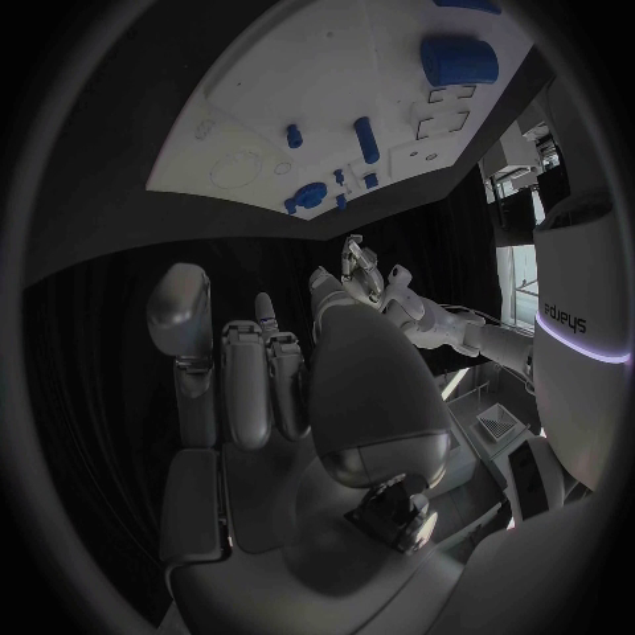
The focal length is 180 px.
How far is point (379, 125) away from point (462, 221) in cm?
155.8

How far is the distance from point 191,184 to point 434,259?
1.621m

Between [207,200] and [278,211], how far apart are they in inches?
6.28

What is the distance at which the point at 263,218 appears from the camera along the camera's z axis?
35.4cm

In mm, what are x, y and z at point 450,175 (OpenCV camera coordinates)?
(374, -311, 340)

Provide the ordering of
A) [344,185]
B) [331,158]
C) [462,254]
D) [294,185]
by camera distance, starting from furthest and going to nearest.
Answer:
[462,254] → [344,185] → [294,185] → [331,158]

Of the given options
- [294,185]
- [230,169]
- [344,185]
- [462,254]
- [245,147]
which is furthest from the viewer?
[462,254]

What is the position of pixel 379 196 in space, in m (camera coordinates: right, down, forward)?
(0.184, -0.272, 0.437)

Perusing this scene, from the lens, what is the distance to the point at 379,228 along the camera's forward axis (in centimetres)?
120.8

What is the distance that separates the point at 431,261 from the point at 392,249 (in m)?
0.400

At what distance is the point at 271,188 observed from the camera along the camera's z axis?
24.3cm

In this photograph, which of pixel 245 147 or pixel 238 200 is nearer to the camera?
pixel 245 147

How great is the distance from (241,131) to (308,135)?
2.57 inches

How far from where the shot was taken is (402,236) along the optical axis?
48.48 inches

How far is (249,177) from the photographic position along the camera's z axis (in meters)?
0.195

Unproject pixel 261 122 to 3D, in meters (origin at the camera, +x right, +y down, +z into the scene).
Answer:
(-0.043, -0.127, 0.107)

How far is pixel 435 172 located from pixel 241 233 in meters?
0.488

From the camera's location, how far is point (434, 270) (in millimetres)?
1278

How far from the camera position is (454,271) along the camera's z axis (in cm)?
120.6

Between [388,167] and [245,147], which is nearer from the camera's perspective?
[245,147]

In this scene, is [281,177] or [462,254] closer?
[281,177]

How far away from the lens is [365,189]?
1.181 feet

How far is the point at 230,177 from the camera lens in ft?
0.585
